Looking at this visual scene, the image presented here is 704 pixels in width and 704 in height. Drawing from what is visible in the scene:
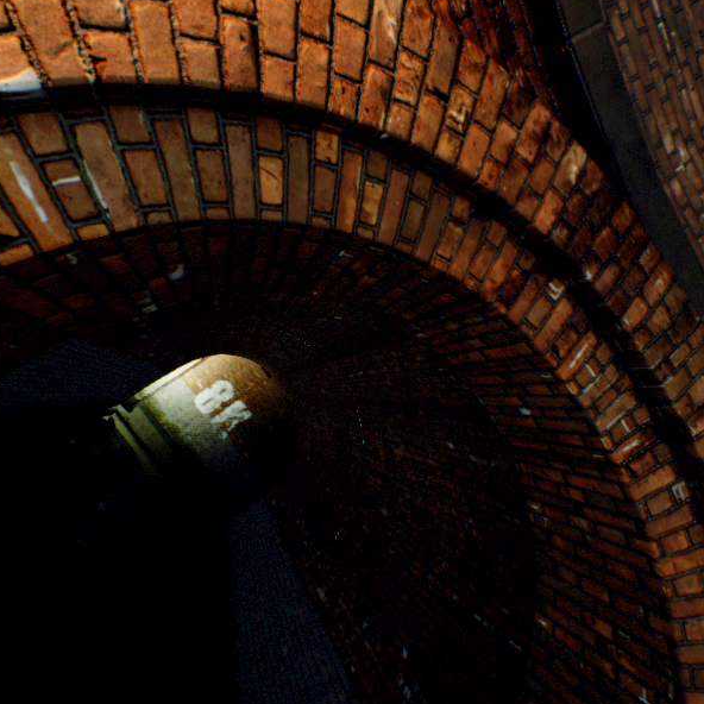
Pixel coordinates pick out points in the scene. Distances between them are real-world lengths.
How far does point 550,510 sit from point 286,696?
421 centimetres

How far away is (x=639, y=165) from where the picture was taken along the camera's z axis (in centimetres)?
175

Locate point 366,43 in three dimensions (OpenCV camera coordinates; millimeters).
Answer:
(42, -910, 1117)

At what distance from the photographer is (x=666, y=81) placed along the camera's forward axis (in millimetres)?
2012

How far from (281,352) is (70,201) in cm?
788

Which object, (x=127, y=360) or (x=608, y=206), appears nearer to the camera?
(x=608, y=206)

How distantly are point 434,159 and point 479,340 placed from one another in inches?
36.2

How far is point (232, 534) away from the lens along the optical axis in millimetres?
10179

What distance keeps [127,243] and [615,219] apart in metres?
1.86

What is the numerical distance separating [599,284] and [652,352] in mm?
403

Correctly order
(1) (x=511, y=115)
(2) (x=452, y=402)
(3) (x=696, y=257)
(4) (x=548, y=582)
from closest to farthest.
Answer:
(1) (x=511, y=115)
(3) (x=696, y=257)
(4) (x=548, y=582)
(2) (x=452, y=402)

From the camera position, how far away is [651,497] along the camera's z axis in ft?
5.81

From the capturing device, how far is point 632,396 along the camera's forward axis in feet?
5.90

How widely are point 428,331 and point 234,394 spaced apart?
47.2 ft

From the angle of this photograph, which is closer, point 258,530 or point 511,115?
point 511,115

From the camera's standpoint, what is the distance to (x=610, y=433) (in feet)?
5.76

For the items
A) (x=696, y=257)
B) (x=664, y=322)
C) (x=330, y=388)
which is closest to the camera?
(x=664, y=322)

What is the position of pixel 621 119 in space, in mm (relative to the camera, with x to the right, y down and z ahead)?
(1182, -1023, 1695)

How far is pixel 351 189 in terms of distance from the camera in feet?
4.24

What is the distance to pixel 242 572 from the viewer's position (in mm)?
7862

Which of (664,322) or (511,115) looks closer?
(511,115)

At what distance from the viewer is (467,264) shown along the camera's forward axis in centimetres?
152

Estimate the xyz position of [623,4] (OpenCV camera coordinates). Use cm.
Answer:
(130, -167, 185)
